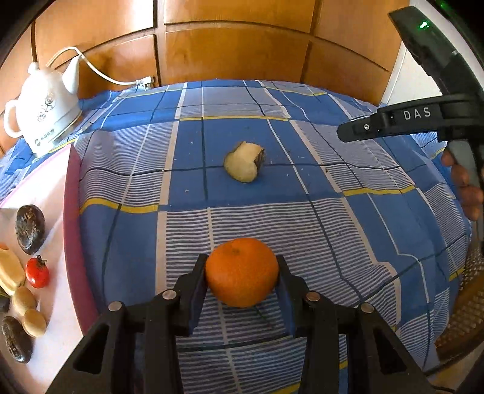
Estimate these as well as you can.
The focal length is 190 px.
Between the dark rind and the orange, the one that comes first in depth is the orange.
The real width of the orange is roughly 1.5 in.
